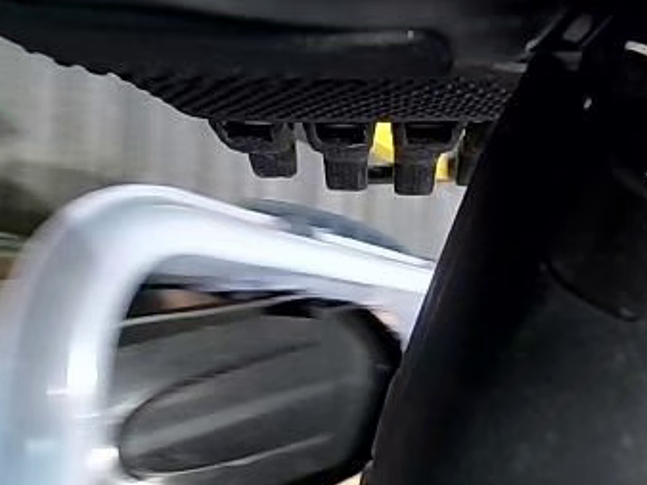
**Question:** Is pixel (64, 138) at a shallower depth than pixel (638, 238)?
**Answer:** nope

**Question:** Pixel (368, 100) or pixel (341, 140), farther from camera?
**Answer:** pixel (341, 140)

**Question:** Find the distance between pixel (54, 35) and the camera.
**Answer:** about 6.4 cm

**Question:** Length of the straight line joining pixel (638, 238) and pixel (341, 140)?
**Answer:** about 7.9 cm

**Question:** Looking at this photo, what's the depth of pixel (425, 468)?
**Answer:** about 9.0 cm

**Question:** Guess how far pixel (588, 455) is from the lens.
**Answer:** about 7.6 cm

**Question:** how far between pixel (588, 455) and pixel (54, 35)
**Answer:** about 8.2 cm

